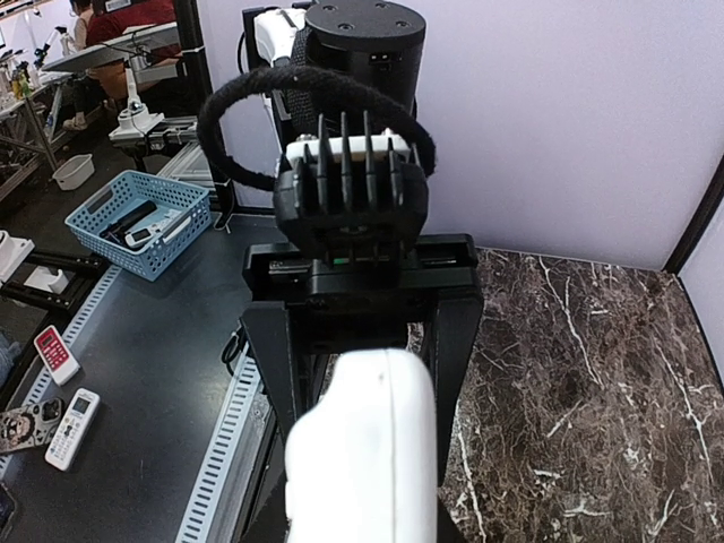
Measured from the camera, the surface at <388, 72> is 0.153 m away.
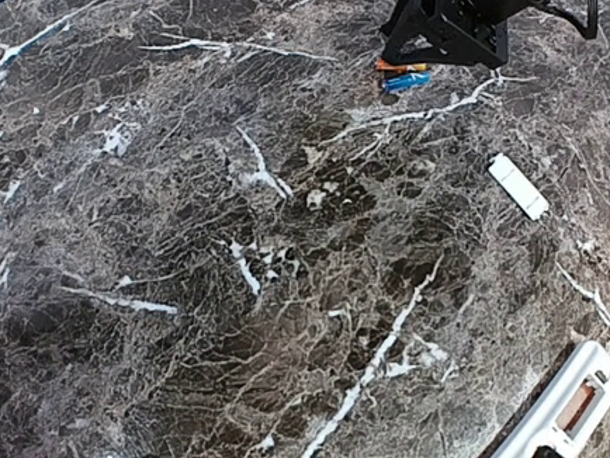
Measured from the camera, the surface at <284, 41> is 0.395 m away.
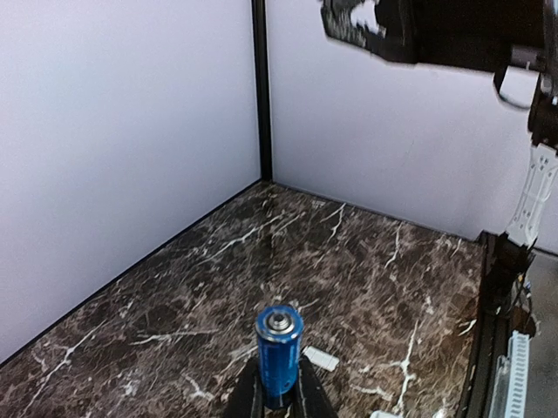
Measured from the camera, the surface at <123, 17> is 0.475 m away.
